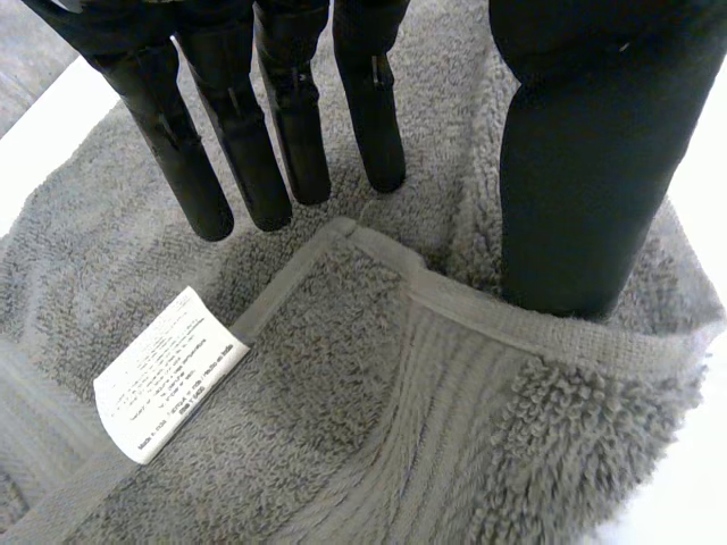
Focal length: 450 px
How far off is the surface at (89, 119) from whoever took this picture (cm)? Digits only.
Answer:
38.2
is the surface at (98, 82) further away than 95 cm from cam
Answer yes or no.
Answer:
no
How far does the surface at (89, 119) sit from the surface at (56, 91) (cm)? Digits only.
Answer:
14.3
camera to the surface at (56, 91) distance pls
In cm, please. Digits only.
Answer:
47.2
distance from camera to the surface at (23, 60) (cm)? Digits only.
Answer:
47.0
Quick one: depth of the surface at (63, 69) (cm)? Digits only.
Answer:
50.0
